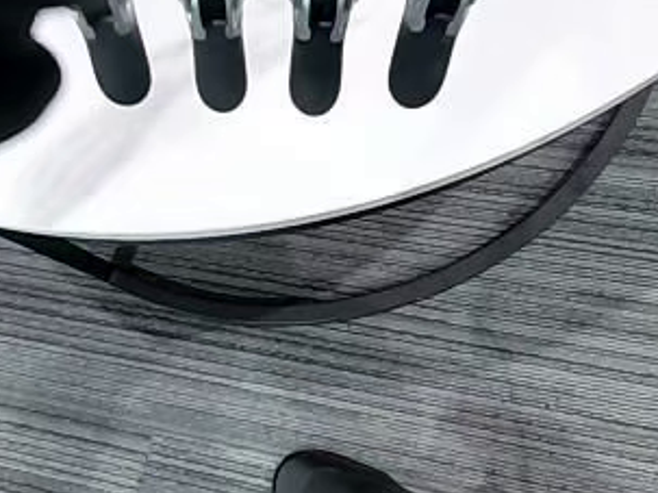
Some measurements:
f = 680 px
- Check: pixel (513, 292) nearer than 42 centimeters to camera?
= Nope.
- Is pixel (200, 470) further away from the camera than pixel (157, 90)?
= Yep.
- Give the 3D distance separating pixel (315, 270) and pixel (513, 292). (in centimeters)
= 18.0
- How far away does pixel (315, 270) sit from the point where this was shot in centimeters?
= 65.6
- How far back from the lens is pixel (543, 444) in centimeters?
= 61.5
